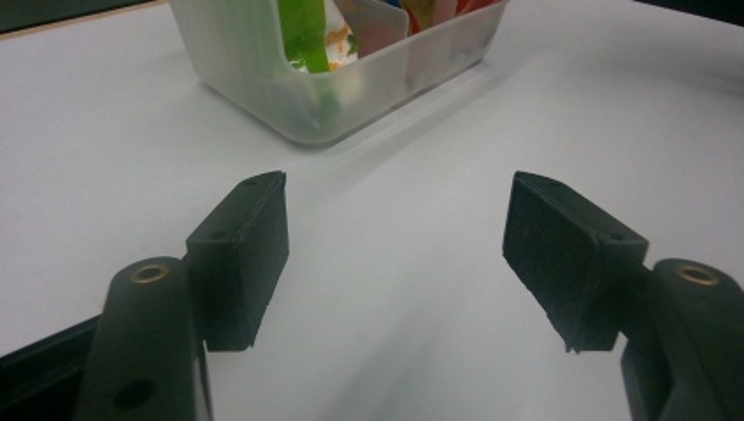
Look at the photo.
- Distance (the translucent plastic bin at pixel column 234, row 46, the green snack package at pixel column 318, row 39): 47 millimeters
